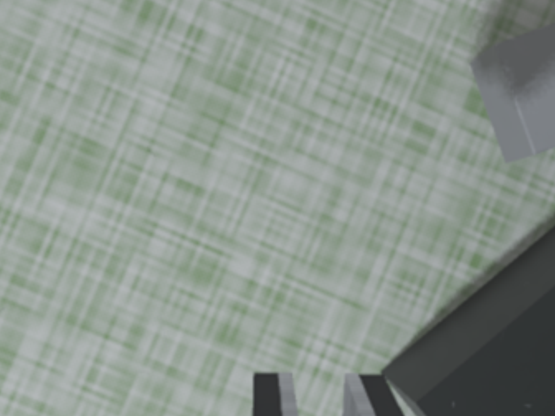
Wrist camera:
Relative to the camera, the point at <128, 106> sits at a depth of 271 mm.
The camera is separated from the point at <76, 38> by 271 mm.
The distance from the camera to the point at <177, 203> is 270 mm.
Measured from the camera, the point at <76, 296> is 265 mm away.
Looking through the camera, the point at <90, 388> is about 263 mm away.
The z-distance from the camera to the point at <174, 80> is 273 mm.
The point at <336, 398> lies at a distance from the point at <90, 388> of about 108 mm.
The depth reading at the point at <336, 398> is 270 mm.
